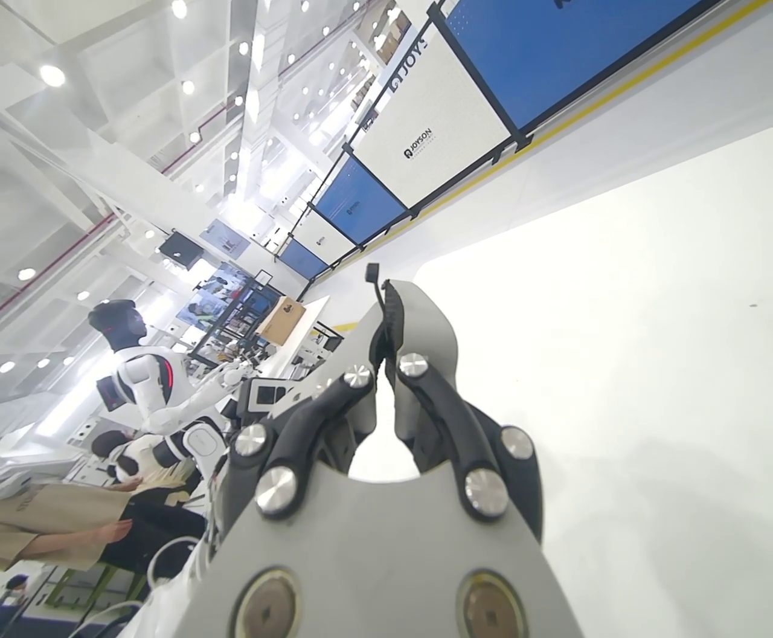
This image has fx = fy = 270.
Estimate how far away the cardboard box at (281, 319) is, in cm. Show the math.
Real size ~ 30.6 cm
Opposite edges: (268, 340), (294, 300)
Apparent size = sqrt((294 - 268)**2 + (340 - 300)**2) = 48 px
Depth = focal length * real size / apparent size = 270 * 30.6 / 48 = 172.1 cm
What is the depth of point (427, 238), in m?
2.623
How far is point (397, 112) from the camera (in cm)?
235.2
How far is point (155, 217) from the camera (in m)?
3.204
